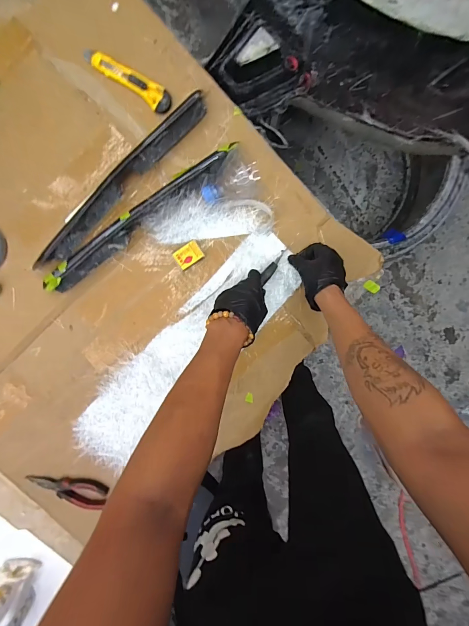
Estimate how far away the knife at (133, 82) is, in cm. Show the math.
Edges: (87, 50), (169, 110)
Actual span across the line of sight ≈ 17.4 cm
Span in the image = √((169 − 87)² + (110 − 50)²) = 102 px
Focal length ≈ 310 px
Distance = focal length × actual span ÷ span in the image = 310 × 17.4 ÷ 102 = 52.9 cm
